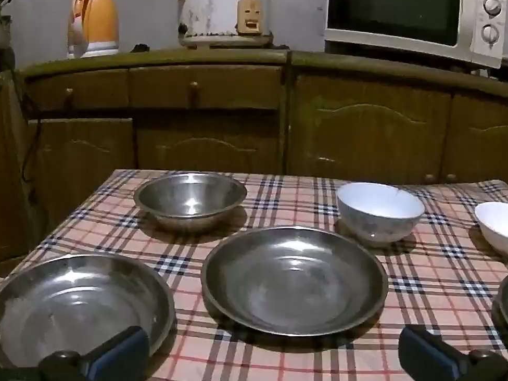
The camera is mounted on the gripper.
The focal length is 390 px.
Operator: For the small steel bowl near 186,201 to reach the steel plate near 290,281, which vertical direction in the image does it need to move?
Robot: Down
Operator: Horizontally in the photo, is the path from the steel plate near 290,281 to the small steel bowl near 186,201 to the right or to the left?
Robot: Left
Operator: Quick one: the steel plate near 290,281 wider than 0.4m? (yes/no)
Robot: No
